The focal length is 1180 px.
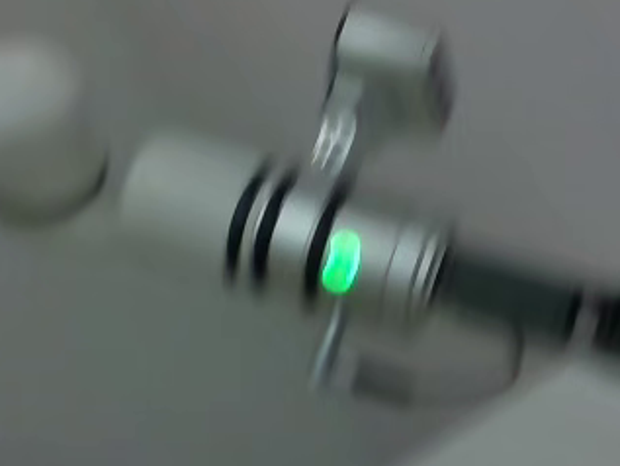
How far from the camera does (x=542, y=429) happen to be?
0.801m

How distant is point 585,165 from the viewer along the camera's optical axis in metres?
0.872

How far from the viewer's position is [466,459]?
0.811 metres

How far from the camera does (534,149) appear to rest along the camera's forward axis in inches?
35.69

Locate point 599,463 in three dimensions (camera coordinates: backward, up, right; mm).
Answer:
(-720, -141, 177)

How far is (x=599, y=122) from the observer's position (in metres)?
0.833

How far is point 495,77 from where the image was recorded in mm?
892

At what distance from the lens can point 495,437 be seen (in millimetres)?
820

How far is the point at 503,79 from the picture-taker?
88.8cm

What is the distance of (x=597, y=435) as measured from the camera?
75.3cm
